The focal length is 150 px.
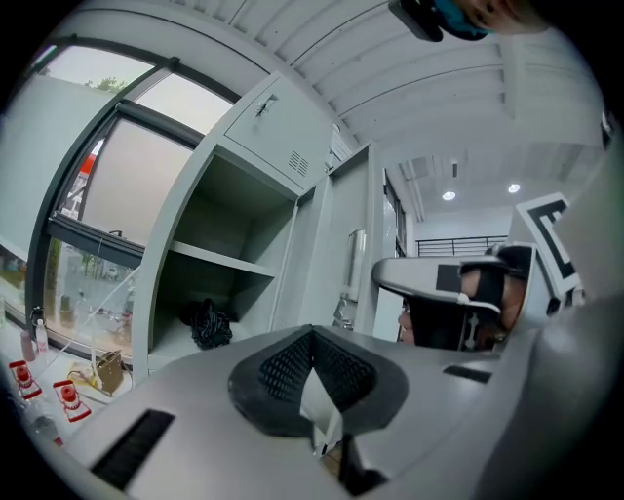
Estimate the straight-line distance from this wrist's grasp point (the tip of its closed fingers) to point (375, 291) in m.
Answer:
0.08

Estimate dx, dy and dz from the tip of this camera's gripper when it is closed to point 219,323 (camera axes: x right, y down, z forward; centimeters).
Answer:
(-20.0, 9.8, 15.5)

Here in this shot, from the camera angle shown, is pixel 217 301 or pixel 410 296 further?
pixel 217 301

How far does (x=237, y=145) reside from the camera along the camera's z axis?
27.1 centimetres

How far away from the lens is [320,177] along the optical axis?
1.543 feet

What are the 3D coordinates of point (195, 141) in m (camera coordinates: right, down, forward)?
(-0.764, -0.738, 0.687)

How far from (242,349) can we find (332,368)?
57 millimetres

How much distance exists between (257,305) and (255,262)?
16.2 cm

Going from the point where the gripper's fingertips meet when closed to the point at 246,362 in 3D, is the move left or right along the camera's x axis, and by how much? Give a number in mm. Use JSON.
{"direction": "left", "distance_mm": 38}

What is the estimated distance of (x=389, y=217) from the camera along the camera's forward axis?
1.14 m

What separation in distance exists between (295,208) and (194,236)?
0.45 m

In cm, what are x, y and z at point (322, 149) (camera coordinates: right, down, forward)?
(4.3, -38.3, 48.6)

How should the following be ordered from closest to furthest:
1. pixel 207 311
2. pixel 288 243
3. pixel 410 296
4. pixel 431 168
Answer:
1. pixel 410 296
2. pixel 207 311
3. pixel 288 243
4. pixel 431 168

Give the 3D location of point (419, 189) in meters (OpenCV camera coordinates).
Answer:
(3.978, -2.275, 4.429)

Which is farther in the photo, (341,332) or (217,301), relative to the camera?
(217,301)

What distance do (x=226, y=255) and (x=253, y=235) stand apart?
15.4 cm

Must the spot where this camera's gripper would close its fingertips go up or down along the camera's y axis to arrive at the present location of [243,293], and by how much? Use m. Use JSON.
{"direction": "down", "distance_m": 0.103}

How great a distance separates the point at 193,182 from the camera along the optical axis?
217 millimetres

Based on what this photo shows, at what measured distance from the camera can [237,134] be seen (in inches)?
10.57

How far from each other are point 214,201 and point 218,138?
37.9 cm

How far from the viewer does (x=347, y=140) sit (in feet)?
4.55

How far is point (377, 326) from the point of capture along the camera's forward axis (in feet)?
2.42

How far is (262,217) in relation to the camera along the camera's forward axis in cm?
59.1

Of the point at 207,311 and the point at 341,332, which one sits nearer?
the point at 341,332

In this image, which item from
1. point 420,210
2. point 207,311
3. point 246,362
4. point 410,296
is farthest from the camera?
point 420,210

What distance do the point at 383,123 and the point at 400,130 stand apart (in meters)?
0.21

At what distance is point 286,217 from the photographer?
1.438 ft
